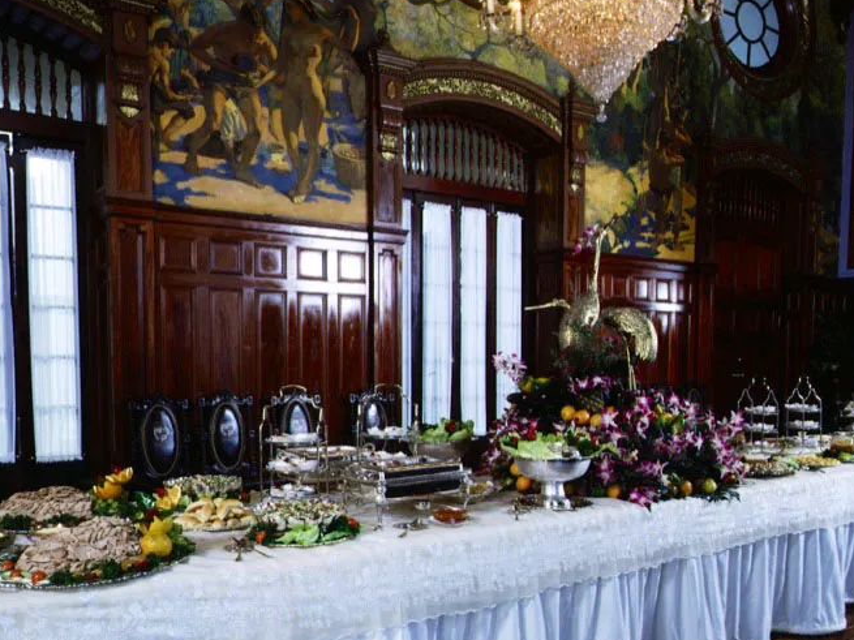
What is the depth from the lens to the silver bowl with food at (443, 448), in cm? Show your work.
Edges: (415, 451), (469, 448)
Real size across the line of sight: about 31.8 cm
Size in the image = sqrt((469 - 415)^2 + (451 - 448)^2) = 54 px
Focal length: about 790 px
Depth = focal length * real size / size in the image = 790 * 31.8 / 54 = 465.2 cm
